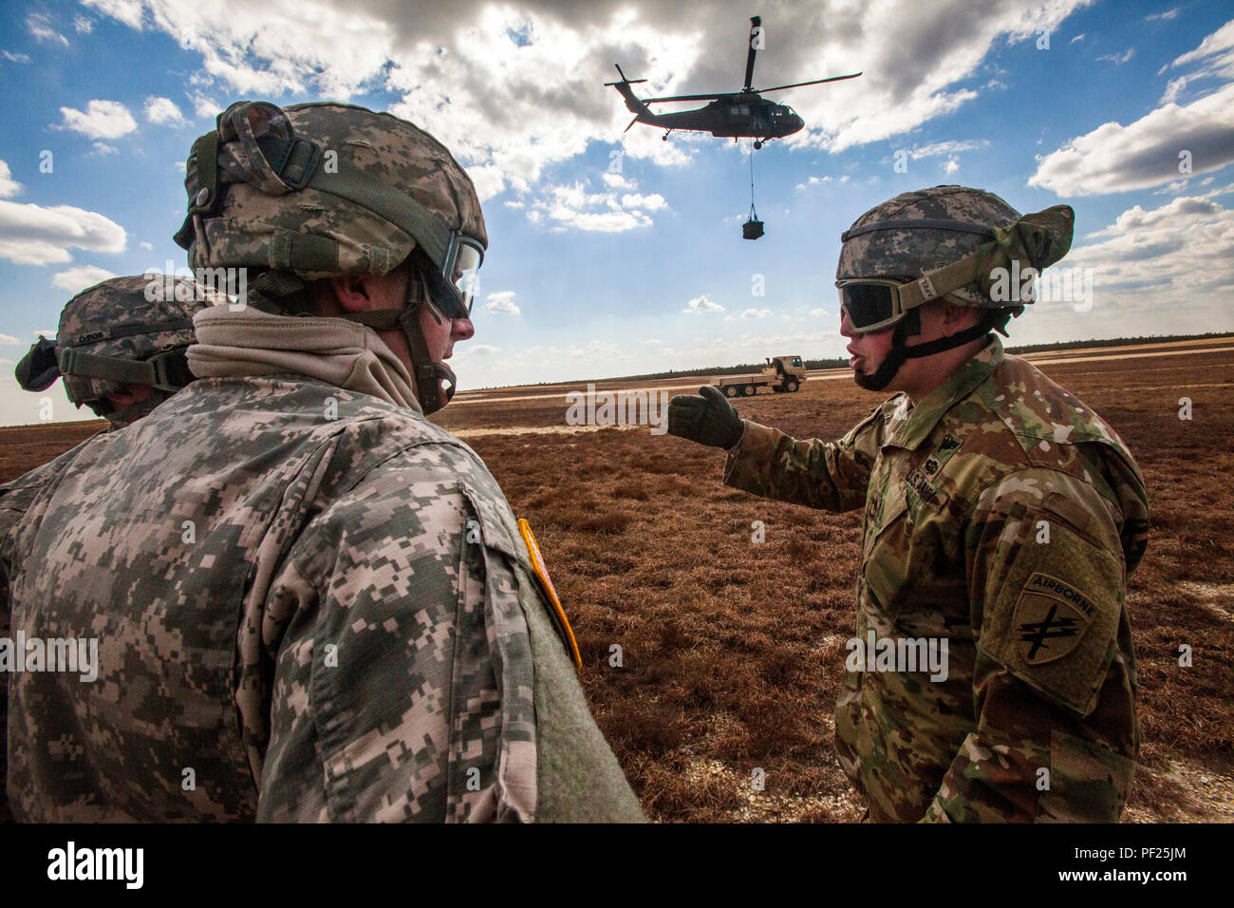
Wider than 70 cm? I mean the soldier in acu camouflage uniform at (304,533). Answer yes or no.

no

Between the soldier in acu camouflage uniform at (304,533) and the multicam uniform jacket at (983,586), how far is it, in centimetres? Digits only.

89.6

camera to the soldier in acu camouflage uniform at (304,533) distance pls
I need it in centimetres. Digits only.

56.6

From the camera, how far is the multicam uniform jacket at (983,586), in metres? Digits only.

0.966

